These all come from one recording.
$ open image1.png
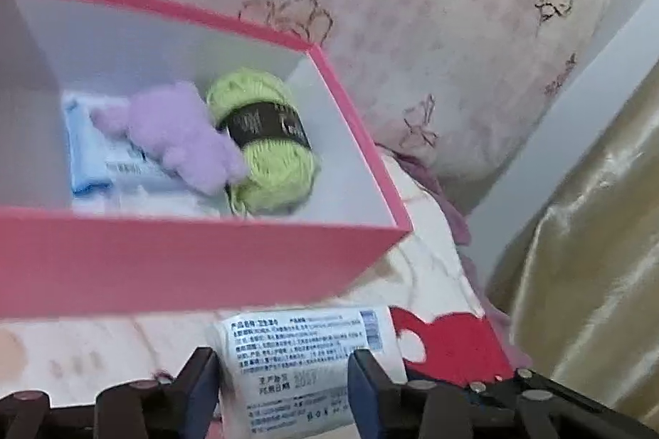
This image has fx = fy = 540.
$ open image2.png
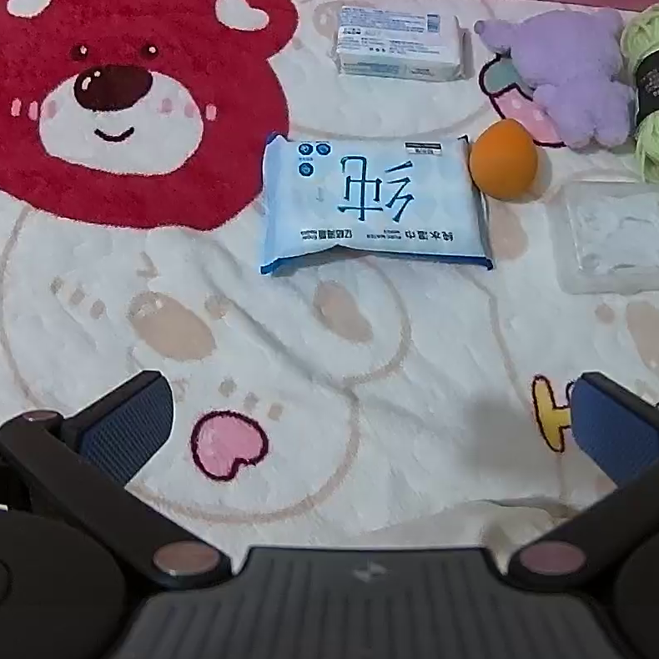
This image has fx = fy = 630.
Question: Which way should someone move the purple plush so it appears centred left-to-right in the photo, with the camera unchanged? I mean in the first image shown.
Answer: Right.

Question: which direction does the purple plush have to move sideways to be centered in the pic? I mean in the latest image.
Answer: Left.

